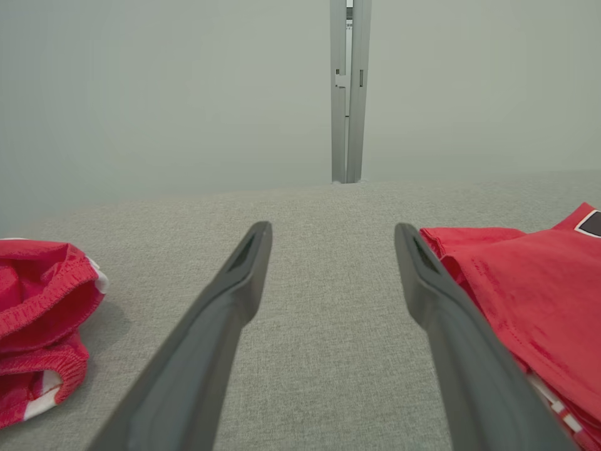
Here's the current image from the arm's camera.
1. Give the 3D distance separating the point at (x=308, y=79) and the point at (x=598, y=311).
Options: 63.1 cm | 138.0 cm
63.1 cm
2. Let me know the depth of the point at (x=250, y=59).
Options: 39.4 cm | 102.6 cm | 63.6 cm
63.6 cm
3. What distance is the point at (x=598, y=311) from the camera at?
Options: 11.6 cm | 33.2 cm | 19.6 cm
19.6 cm
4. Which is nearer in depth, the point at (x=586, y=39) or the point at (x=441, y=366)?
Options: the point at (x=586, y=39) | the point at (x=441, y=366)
the point at (x=441, y=366)
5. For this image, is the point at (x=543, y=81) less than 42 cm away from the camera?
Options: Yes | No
No
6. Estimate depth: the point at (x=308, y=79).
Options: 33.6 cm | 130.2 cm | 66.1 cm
66.1 cm
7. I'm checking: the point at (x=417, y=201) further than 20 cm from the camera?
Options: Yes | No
Yes
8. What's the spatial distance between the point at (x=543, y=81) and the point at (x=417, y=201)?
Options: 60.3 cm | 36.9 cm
60.3 cm
